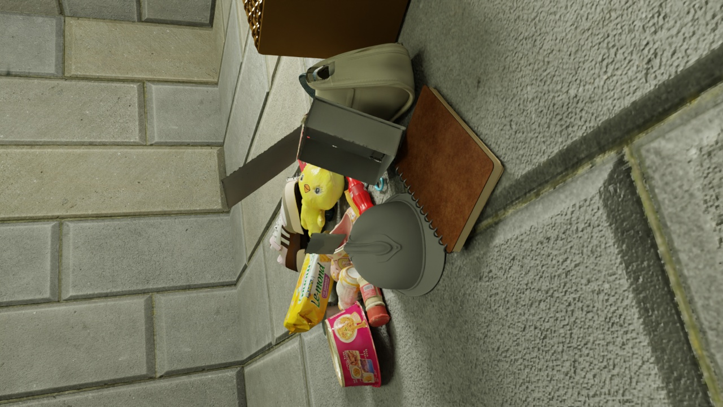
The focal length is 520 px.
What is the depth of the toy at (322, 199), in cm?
122.6
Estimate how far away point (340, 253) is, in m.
1.107
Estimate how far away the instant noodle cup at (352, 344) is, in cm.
105.9
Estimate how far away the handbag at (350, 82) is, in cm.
92.2
